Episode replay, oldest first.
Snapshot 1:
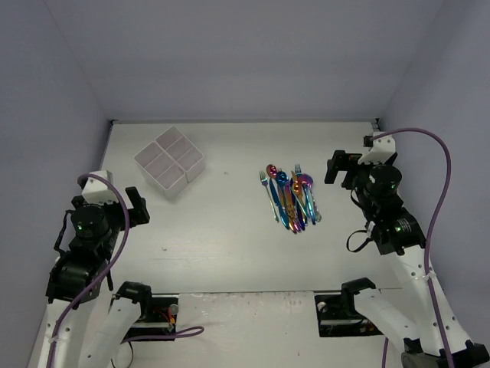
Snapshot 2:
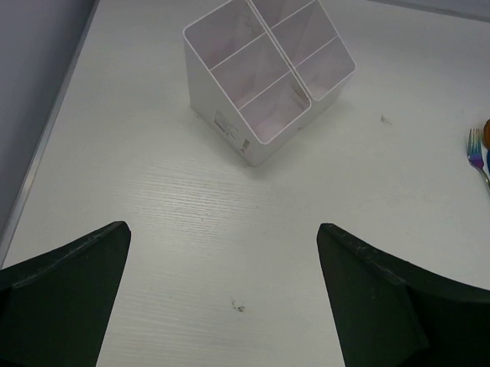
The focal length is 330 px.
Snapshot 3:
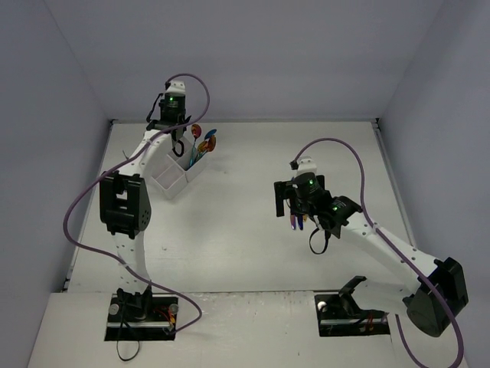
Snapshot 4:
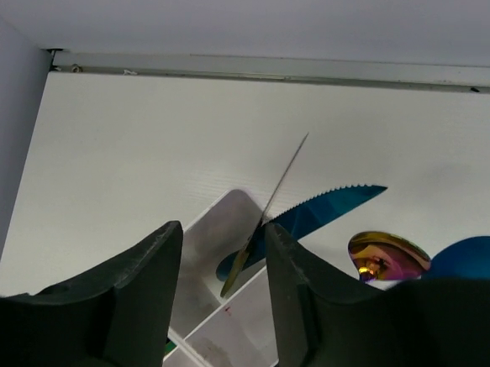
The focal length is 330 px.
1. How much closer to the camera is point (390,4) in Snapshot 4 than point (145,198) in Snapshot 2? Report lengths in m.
0.153
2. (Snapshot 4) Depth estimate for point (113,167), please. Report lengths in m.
0.362
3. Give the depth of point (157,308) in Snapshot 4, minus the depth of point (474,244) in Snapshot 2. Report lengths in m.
-0.346
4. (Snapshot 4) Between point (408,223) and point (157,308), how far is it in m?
0.262
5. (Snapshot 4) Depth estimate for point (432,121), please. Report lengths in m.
0.314
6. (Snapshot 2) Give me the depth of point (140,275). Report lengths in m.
0.387
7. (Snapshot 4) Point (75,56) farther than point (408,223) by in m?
0.114
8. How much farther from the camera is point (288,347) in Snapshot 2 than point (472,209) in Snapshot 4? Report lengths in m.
0.085
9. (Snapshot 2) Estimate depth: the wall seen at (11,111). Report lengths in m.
0.417
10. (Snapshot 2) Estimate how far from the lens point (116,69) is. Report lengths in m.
0.488
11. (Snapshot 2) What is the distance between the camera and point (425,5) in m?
0.616
